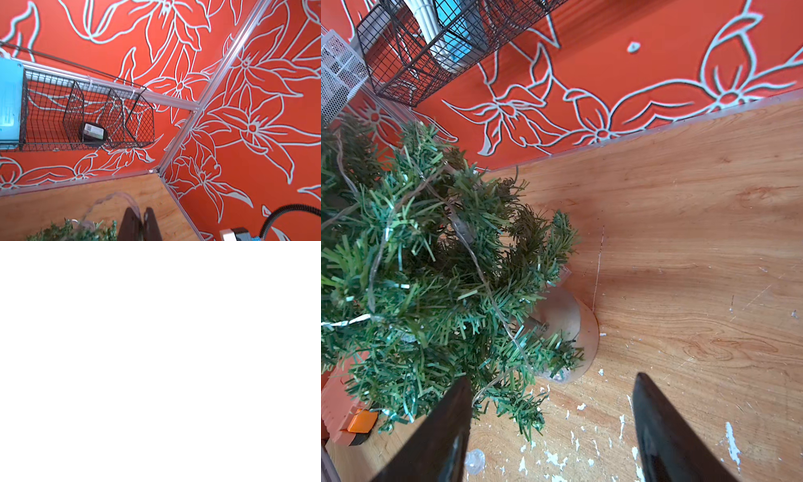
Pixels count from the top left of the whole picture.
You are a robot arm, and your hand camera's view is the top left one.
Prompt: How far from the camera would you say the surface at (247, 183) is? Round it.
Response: Its depth is about 29in.

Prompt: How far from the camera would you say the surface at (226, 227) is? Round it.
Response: Its depth is about 30in.

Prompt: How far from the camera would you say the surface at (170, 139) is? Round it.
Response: Its depth is about 37in.

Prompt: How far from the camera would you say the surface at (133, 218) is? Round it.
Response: Its depth is about 3in.

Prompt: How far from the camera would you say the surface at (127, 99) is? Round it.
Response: Its depth is about 23in.

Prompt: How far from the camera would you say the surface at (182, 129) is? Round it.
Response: Its depth is about 36in.

